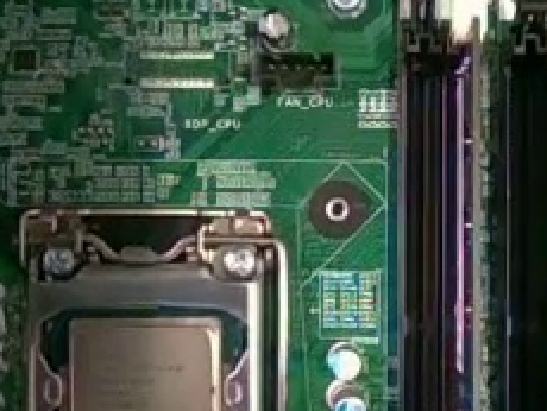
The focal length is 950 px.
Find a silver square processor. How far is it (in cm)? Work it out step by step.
Position in the image: (143, 371)
Endpoints: (72, 399), (219, 399)
Size in the image = 219 - 72 = 147 px
Physical size ≈ 2.9 cm
Depth = focal length * physical size / size in the image = 950 * 2.9 / 147 = 18.7 cm
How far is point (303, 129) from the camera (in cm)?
19.4
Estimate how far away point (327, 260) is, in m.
0.193
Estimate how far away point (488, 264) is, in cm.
18.8
